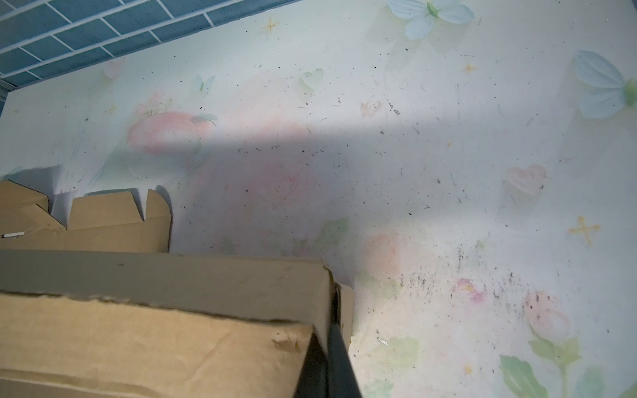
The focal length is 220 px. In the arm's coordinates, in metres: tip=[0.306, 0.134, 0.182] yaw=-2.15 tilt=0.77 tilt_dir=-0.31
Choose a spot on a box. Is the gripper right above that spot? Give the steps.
Box: at (107, 227)
Where the gripper would land: (359, 297)
Offset right in the image ≈ -0.392 m
Offset up in the image ≈ 0.093 m
Image right, in the arm's axes = (cos(yaw), sin(yaw)) = (cos(-2.15), sin(-2.15)) = (-0.547, -0.837)
Image up, in the arm's axes = (-sin(yaw), cos(yaw)) = (0.837, -0.547)
Move = offset right × image right + offset up × image up = -0.392 × (-0.547, -0.837) + 0.093 × (0.837, -0.547) = (0.292, 0.277) m
New position = tip + move = (0.306, 0.134) + (0.292, 0.277) = (0.598, 0.411) m
Length of the move = √(0.292² + 0.277²) = 0.402 m
Lined up (within 0.02 m)? 0.402 ≥ 0.02, so no
